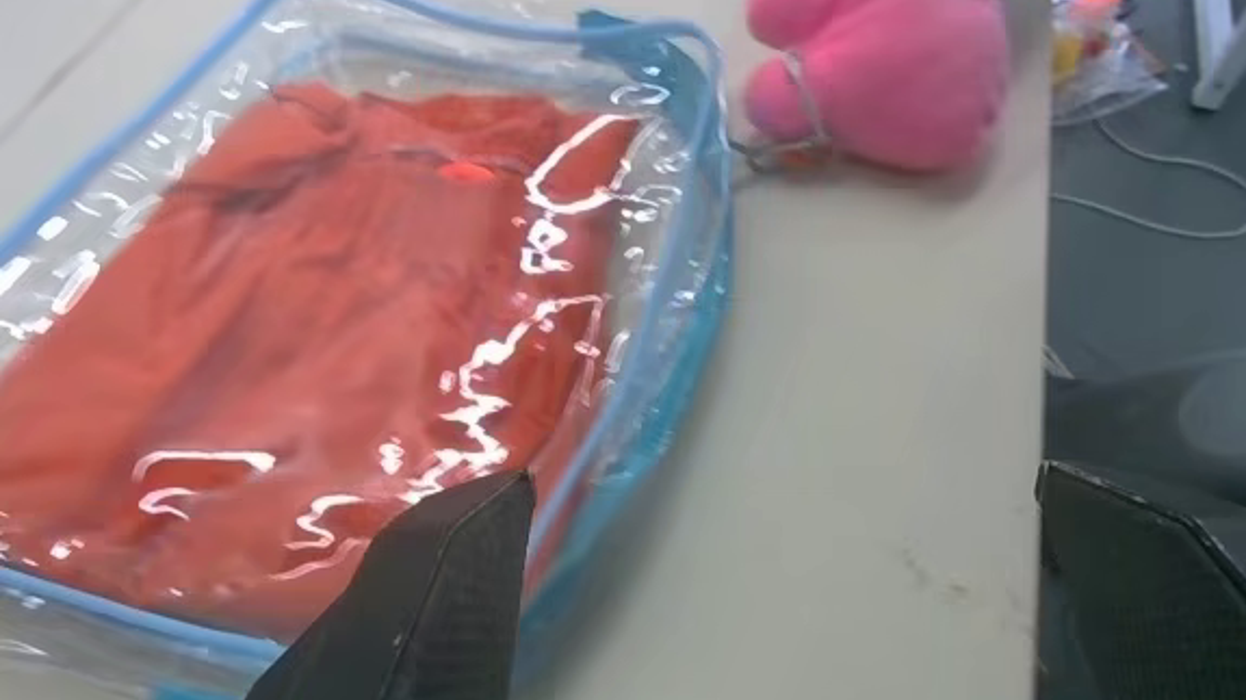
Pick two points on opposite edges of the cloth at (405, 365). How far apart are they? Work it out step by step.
True size ≈ 15.0 cm
Opposite edges: (58, 320), (595, 391)
Size in the image = √((595 − 58)² + (391 − 320)²) = 542 px
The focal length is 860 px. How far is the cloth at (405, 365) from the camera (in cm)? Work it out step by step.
Distance from the camera = focal length × true size ÷ size in the image = 860 × 15.0 ÷ 542 = 23.8 cm
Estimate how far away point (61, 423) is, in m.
0.210
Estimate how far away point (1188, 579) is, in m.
0.074
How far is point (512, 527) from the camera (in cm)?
9.2
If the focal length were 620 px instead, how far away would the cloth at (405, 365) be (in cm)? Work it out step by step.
Distance from the camera = focal length × true size ÷ size in the image = 620 × 15.0 ÷ 542 = 17.2 cm
